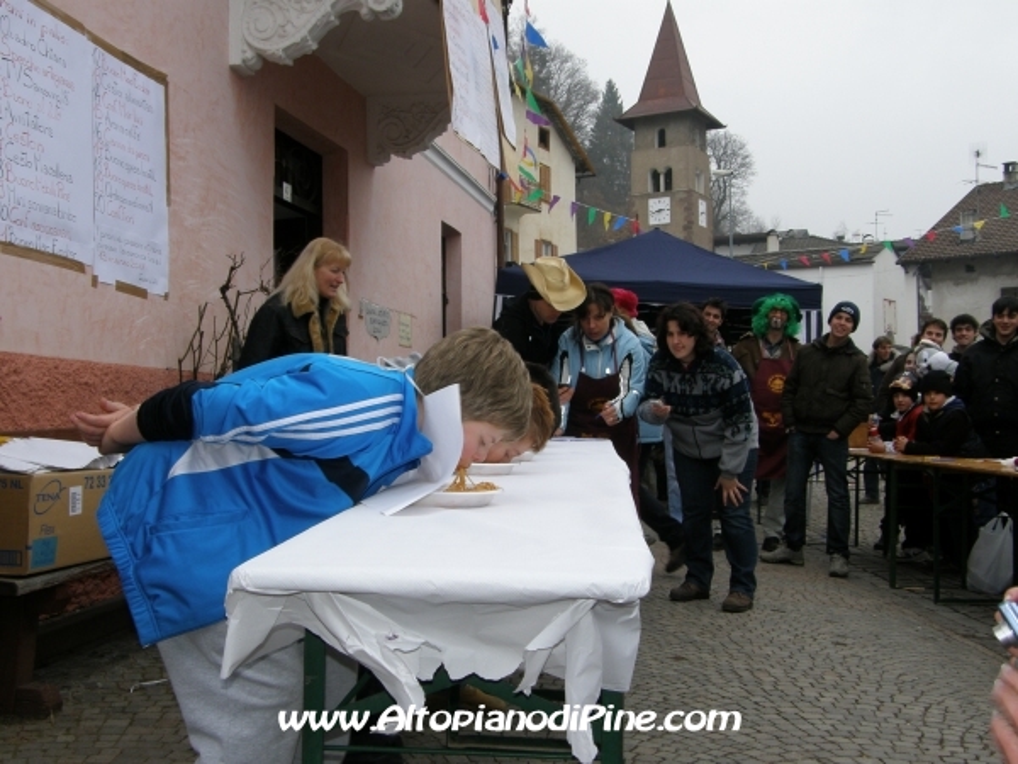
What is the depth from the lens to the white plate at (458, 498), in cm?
241.0
